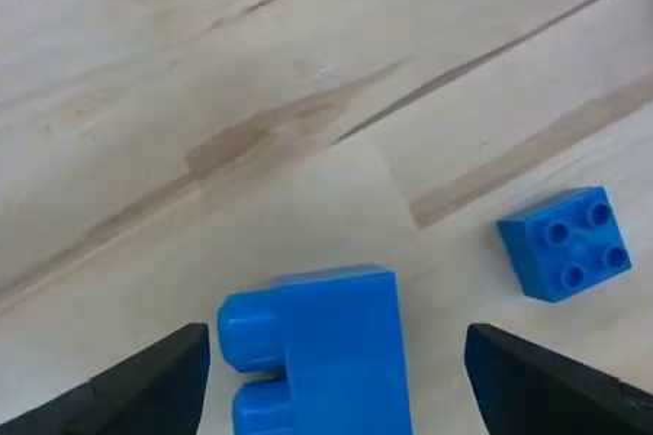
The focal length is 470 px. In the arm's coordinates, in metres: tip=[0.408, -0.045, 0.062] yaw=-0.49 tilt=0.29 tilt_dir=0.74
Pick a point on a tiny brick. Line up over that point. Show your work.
Tiny brick: pixel (565, 245)
Where the gripper would land: (318, 312)
Error right in the picture ≈ 0.085 m
Error up in the picture ≈ 0.021 m
Picture right, in the arm's axes = (cos(yaw), sin(yaw)) = (cos(-0.49), sin(-0.49)) = (0.882, -0.471)
Picture up, in the arm's axes = (-sin(yaw), cos(yaw)) = (0.471, 0.882)
Move = error right * picture right + error up * picture up = 0.085 * (0.882, -0.471) + 0.021 * (0.471, 0.882) = (0.085, -0.022) m
Target = tip + move = (0.408, -0.045) + (0.085, -0.022) = (0.493, -0.067) m
Length of the move = sqrt(0.085^2 + (-0.022)^2) = 0.088 m
Lined up already (within 0.02 m)? 0.088 >= 0.02, so no
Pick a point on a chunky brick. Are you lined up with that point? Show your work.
Chunky brick: pixel (321, 370)
Where the gripper would land: (318, 312)
Error right in the picture ≈ 0.001 m
Error up in the picture ≈ -0.019 m
Picture right, in the arm's axes = (cos(yaw), sin(yaw)) = (cos(-0.49), sin(-0.49)) = (0.882, -0.471)
Picture up, in the arm's axes = (-sin(yaw), cos(yaw)) = (0.471, 0.882)
Move = error right * picture right + error up * picture up = 0.001 * (0.882, -0.471) + (-0.019) * (0.471, 0.882) = (-0.008, -0.017) m
Target = tip + move = (0.408, -0.045) + (-0.008, -0.017) = (0.400, -0.062) m
Length of the move = sqrt((-0.008)^2 + (-0.017)^2) = 0.019 m
Lined up (within 0.02 m)? 0.019 < 0.02, so yes
